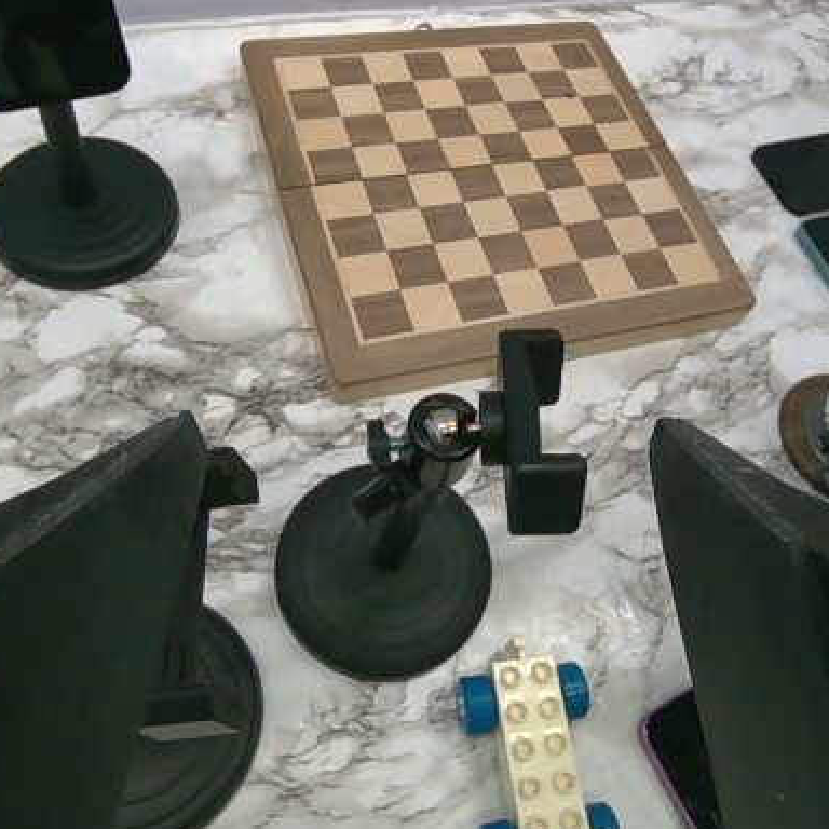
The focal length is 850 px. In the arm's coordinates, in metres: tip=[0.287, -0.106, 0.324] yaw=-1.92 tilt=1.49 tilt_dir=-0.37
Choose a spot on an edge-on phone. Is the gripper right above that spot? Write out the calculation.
Edge-on phone: pixel (674, 735)
Spot straight below the gripper: (325, 745)
Error right in the picture ≈ 0.171 m
Error up in the picture ≈ 0.007 m
Picture right, in the arm's axes = (cos(yaw), sin(yaw)) = (cos(-1.92), sin(-1.92)) = (-0.342, -0.940)
Picture up, in the arm's axes = (-sin(yaw), cos(yaw)) = (0.940, -0.342)
Move = error right × picture right + error up × picture up = 0.171 × (-0.342, -0.940) + 0.007 × (0.940, -0.342) = (-0.052, -0.163) m
Target = tip + move = (0.287, -0.106) + (-0.052, -0.163) = (0.235, -0.269) m
Length of the move = √((-0.052)² + (-0.163)²) = 0.171 m
Lined up (within 0.02 m)? 0.171 ≥ 0.02, so no
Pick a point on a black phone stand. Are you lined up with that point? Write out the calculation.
Black phone stand: pixel (381, 571)
Spot straight below the gripper: (325, 745)
Error right in the picture ≈ 0.020 m
Error up in the picture ≈ 0.077 m
Picture right, in the arm's axes = (cos(yaw), sin(yaw)) = (cos(-1.92), sin(-1.92)) = (-0.342, -0.940)
Picture up, in the arm's axes = (-sin(yaw), cos(yaw)) = (0.940, -0.342)
Move = error right × picture right + error up × picture up = 0.020 × (-0.342, -0.940) + 0.077 × (0.940, -0.342) = (0.066, -0.045) m
Target = tip + move = (0.287, -0.106) + (0.066, -0.045) = (0.353, -0.151) m
Length of the move = √(0.066² + (-0.045)²) = 0.080 m
Lined up (within 0.02 m)? 0.080 ≥ 0.02, so no
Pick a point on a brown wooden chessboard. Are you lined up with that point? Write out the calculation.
Brown wooden chessboard: pixel (482, 182)
Spot straight below the gripper: (325, 745)
Error right in the picture ≈ 0.074 m
Error up in the picture ≈ 0.344 m
Picture right, in the arm's axes = (cos(yaw), sin(yaw)) = (cos(-1.92), sin(-1.92)) = (-0.342, -0.940)
Picture up, in the arm's axes = (-sin(yaw), cos(yaw)) = (0.940, -0.342)
Move = error right × picture right + error up × picture up = 0.074 × (-0.342, -0.940) + 0.344 × (0.940, -0.342) = (0.298, -0.187) m
Target = tip + move = (0.287, -0.106) + (0.298, -0.187) = (0.585, -0.293) m
Length of the move = √(0.298² + (-0.187)²) = 0.352 m
Lined up (within 0.02 m)? 0.352 ≥ 0.02, so no
